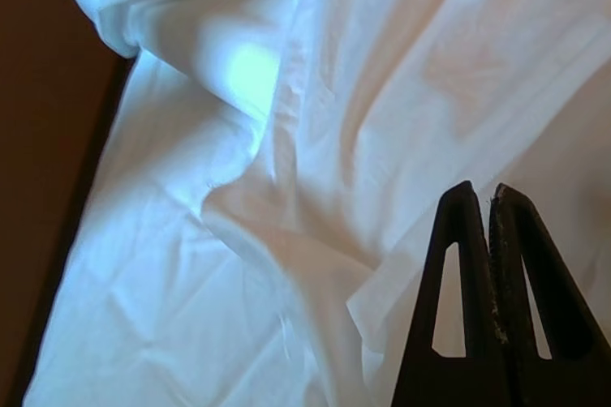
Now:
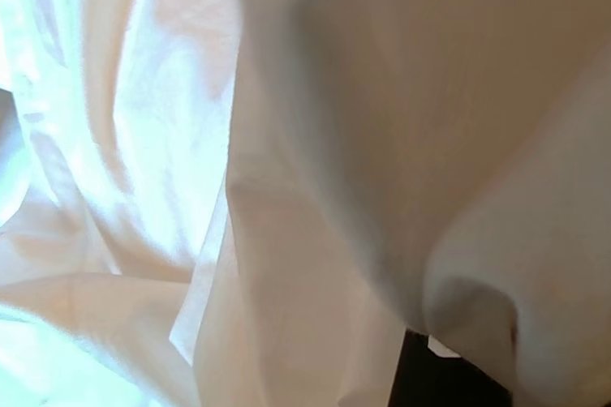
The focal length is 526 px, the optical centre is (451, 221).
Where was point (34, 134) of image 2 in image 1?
[277, 129]
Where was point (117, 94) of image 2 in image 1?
[368, 119]
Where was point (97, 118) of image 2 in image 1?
[343, 131]
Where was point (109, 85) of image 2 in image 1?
[363, 112]
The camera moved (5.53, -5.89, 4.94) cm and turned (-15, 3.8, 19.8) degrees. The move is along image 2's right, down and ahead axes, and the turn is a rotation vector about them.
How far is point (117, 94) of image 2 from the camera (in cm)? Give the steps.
In image 1: (368, 119)
Lens distortion: small
Without the rotation = (368, 119) rotated by (15, -3.8, -19.8) degrees = (266, 10)
Shift in x = 266 − 117 = 149 px
Pixels from centre = 266 − 451 = -185 px
Depth = (focal length × move right − pixels from centre × move ahead) / shift = (526 × 5.53 − (-185) × 4.94) / 149 = (2908.78 − (-913.9)) / 149 = 3822.68 / 149 = 25.7 cm
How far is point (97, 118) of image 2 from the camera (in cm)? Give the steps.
In image 1: (343, 131)
Lens distortion: small
Without the rotation = (343, 131) rotated by (15, -3.8, -19.8) degrees = (246, 33)
Shift in x = 246 − 97 = 149 px
Pixels from centre = 246 − 451 = -205 px
Depth = (focal length × move right − pixels from centre × move ahead) / shift = (526 × 5.53 − (-205) × 4.94) / 149 = (2908.78 − (-1012.7)) / 149 = 3921.48 / 149 = 26.3 cm
